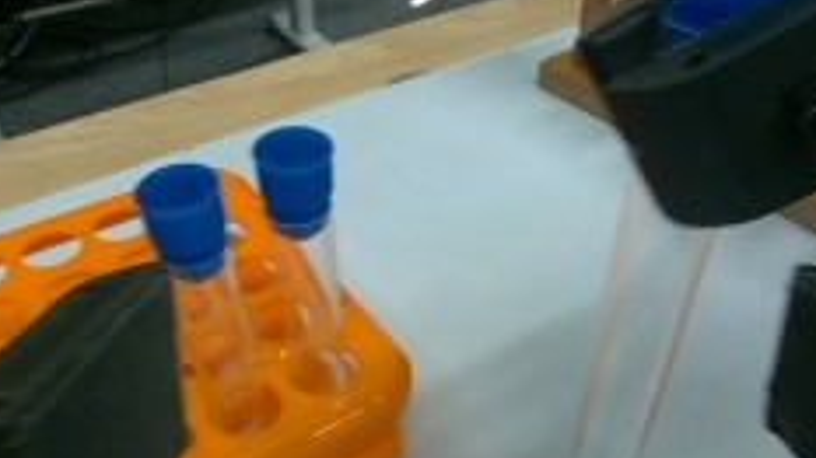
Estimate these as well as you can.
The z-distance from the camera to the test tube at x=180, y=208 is 5 in.
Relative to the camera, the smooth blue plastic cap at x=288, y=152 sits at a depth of 6 in.
